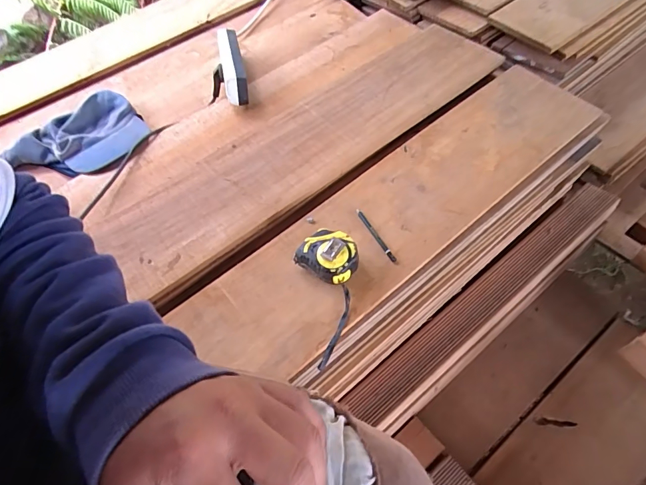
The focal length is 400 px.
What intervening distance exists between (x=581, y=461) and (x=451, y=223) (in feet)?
1.66

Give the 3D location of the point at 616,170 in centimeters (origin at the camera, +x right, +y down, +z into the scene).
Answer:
(68.7, -16.8, 93.1)

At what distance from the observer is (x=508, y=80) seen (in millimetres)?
768

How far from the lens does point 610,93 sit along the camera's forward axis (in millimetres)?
1051

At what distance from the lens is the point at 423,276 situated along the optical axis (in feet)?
1.93

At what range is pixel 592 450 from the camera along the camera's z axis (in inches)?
27.55

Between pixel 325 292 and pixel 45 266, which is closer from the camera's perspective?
pixel 45 266

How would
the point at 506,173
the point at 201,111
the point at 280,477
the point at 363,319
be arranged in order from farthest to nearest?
the point at 201,111, the point at 506,173, the point at 363,319, the point at 280,477

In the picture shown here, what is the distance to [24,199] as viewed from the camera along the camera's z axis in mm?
311

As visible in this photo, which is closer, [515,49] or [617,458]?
[617,458]

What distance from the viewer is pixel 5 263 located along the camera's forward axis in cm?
27.8

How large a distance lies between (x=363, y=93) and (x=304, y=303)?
0.44 metres

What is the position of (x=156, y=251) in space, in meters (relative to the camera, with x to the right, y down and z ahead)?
(-0.258, 0.014, 0.625)

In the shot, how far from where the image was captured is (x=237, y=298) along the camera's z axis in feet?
1.90

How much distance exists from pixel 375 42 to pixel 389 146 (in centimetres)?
35.9

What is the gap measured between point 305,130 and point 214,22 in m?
0.63

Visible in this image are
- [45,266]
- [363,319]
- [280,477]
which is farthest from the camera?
[363,319]

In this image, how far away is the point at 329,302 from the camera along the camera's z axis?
1.831 feet

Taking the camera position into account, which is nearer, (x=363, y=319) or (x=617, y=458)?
(x=363, y=319)

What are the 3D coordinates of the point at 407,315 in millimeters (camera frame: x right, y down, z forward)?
(133, 115, 623)

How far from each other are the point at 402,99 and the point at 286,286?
43.3cm

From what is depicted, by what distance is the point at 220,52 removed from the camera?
1.12 m

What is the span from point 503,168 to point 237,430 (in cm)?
61.4
